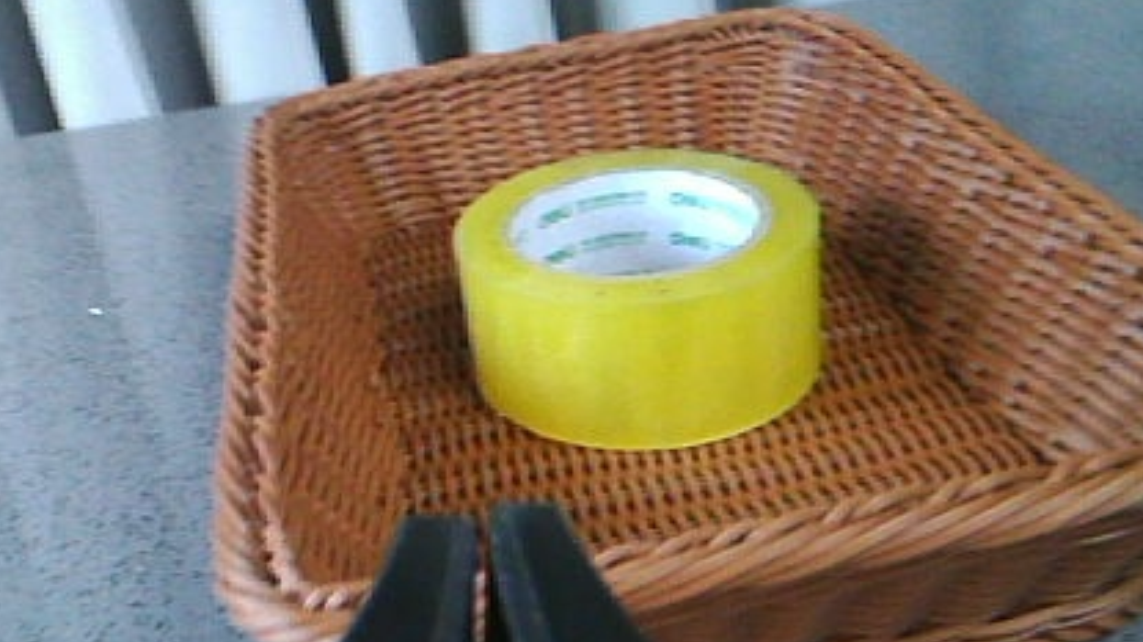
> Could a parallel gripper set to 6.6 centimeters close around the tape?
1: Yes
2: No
2
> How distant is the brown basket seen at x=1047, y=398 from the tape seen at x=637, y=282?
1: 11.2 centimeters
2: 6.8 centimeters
1
